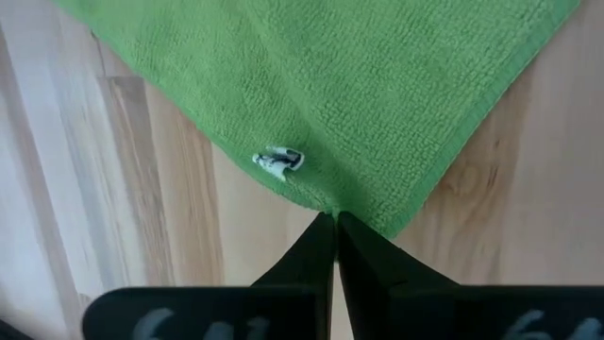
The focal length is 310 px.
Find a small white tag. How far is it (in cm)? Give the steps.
Pixel: (279, 161)
Opposite edges: (269, 172), (285, 147)
Size in pixels = √((285 - 269)² + (172 - 147)²) = 30 px
True size ≈ 1.3 cm
Depth = focal length · true size / size in pixels = 310 · 1.3 / 30 = 13.4 cm
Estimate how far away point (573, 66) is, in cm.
9.1
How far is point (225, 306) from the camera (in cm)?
3.5
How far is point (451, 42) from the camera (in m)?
0.097
